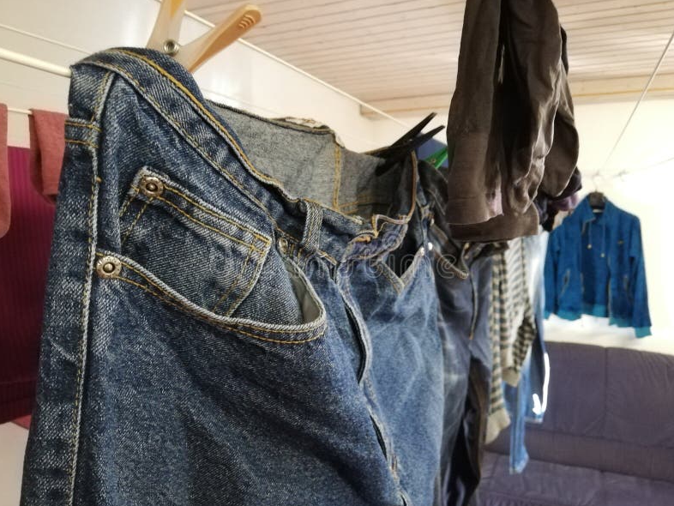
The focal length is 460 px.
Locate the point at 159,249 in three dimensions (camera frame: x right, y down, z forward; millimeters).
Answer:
(-141, -3, 364)

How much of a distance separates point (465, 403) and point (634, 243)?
1961 millimetres

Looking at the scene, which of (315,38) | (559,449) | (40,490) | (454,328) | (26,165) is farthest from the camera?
(559,449)

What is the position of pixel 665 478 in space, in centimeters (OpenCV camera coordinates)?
(161, 110, 221)

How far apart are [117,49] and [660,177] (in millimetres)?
2817

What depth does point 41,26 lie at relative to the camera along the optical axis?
2.97ft

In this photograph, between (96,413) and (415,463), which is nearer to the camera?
(96,413)

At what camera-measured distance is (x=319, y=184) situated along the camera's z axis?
690 millimetres

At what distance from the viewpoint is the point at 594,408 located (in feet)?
7.81

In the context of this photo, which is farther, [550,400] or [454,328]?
[550,400]

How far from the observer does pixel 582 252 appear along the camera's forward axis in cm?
251

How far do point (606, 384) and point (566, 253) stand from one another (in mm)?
719

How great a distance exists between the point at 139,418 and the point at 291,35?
1339 millimetres

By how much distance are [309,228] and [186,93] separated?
0.60ft

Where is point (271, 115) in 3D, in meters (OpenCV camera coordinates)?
(-0.23, -0.49, 1.62)

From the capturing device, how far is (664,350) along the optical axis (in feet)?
8.25

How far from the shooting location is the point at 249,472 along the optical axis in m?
0.41

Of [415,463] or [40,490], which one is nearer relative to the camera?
[40,490]

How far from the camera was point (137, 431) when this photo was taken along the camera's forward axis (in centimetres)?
36

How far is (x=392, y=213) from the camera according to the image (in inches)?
27.5

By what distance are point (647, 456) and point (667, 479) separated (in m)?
0.12

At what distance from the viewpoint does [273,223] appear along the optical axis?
447 millimetres

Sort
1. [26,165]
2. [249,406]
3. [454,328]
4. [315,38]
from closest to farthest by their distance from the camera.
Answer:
[249,406], [26,165], [454,328], [315,38]
